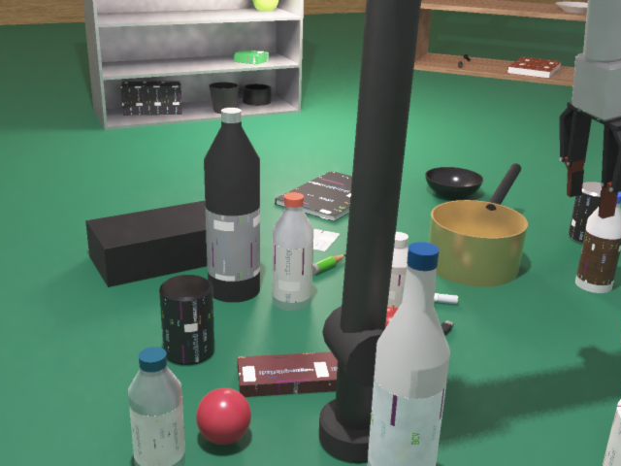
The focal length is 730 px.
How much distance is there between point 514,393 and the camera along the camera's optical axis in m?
1.000

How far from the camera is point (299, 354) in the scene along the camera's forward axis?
1033 millimetres

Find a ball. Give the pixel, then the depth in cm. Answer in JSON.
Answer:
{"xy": [223, 416], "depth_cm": 85.5}

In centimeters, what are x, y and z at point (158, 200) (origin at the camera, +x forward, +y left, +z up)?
(158.9, 33.1, 7.1)

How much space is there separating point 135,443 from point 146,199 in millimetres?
843

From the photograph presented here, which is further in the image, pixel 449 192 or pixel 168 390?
pixel 449 192

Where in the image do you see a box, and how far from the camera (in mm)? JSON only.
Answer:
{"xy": [287, 374], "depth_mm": 991}

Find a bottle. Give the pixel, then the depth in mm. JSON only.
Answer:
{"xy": [233, 212], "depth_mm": 1133}

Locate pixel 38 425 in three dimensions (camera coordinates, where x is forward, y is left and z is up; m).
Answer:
(0.912, 0.340, -0.241)

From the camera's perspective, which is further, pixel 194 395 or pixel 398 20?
pixel 194 395

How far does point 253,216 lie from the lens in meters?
1.155

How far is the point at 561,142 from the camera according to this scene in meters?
0.895

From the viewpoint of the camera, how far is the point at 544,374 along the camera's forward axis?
41.07 inches

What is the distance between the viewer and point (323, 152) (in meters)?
1.917

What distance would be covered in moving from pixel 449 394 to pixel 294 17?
144.6cm

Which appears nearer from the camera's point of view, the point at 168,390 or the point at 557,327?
the point at 168,390

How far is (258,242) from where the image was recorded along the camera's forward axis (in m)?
1.190

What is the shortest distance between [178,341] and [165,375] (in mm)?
219

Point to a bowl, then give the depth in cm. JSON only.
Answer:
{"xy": [453, 180], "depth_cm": 171.1}

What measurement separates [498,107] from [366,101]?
5.885 feet

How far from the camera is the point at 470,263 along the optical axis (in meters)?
1.258
